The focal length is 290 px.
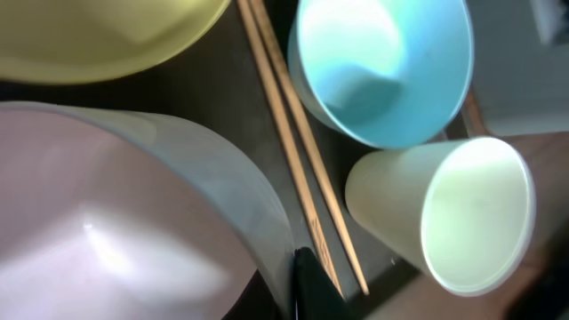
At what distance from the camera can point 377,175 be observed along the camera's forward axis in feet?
0.562

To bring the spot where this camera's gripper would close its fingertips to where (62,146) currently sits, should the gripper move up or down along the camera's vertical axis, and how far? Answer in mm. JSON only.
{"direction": "up", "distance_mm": 39}

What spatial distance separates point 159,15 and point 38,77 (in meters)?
0.067

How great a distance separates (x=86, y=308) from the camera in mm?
120

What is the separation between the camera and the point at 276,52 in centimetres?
18.5

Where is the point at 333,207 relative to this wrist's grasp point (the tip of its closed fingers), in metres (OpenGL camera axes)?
(0.034, 0.001, -0.109)

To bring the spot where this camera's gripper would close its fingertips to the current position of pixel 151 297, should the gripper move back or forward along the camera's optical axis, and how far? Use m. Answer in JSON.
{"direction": "forward", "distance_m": 0.036}

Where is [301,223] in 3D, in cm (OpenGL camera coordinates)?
(1.0, -4.3, -19.8)

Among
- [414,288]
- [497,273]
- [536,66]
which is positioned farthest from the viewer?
[414,288]

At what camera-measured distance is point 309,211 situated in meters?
0.198

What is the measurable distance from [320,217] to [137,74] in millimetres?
144

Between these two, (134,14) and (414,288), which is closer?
(134,14)

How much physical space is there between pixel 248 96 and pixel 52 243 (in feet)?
0.398

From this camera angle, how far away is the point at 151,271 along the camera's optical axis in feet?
0.433

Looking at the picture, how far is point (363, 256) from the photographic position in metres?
0.217

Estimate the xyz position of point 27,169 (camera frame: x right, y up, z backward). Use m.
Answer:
(-0.094, -0.003, -0.103)

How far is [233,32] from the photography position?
6.88 inches

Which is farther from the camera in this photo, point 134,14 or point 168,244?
point 134,14

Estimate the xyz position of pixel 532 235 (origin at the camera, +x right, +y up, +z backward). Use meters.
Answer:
(0.249, -0.076, -0.289)

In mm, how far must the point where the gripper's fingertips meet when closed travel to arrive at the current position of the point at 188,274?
61

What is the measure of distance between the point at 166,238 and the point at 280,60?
0.124 m

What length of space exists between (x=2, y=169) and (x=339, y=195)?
17.4 centimetres

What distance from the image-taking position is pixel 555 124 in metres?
0.216

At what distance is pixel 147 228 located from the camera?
130 millimetres

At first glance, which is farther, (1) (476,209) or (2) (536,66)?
(2) (536,66)

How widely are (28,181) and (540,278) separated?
0.424 meters

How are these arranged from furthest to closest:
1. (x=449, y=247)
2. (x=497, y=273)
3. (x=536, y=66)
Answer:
(x=536, y=66), (x=449, y=247), (x=497, y=273)
